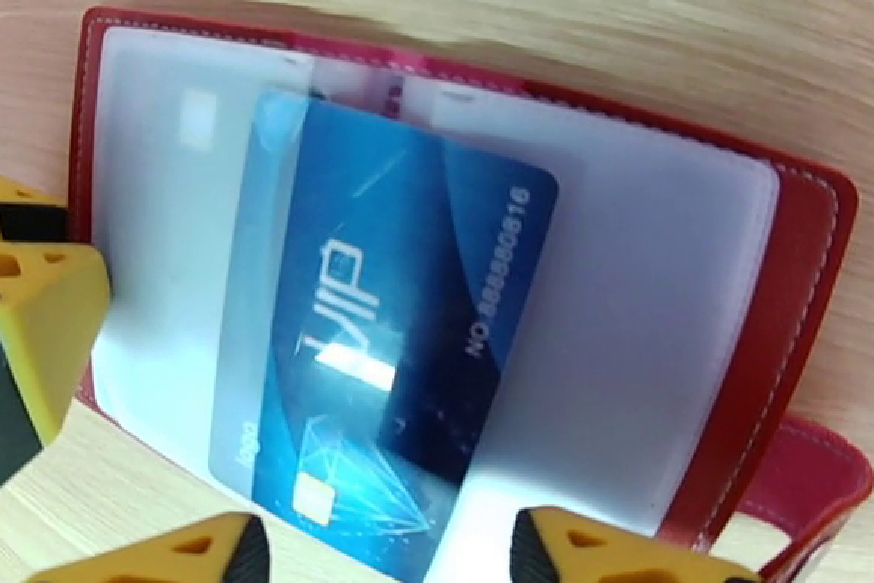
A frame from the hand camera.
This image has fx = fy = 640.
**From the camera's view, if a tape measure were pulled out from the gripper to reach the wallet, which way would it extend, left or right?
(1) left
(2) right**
(2) right

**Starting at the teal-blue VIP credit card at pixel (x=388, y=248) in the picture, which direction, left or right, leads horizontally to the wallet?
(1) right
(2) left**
(1) right

